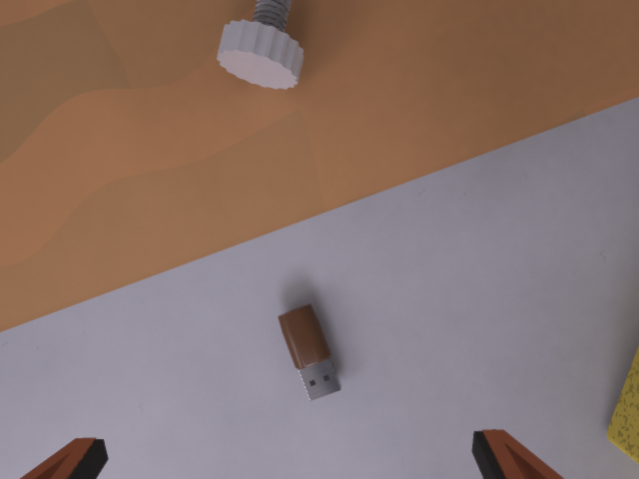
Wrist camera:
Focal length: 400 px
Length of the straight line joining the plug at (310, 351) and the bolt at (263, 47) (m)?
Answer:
0.102 m
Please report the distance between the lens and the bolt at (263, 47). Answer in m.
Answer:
0.128 m
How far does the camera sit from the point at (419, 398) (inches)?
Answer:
5.7 in
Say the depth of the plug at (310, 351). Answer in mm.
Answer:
140 mm
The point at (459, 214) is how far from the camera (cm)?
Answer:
14.4 cm
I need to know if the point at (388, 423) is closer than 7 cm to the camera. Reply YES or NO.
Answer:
NO
